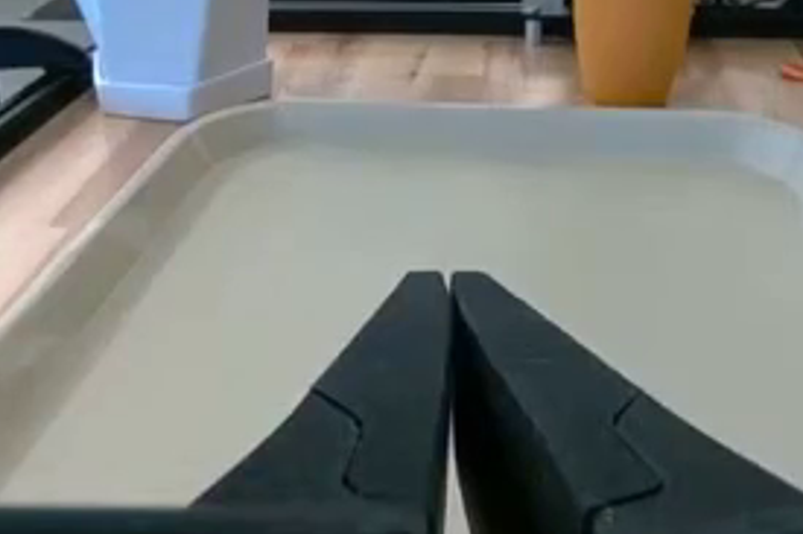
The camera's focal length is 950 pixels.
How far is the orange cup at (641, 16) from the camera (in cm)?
56.8
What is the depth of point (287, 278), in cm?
43.6
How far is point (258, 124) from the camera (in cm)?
57.0
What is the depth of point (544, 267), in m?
0.43
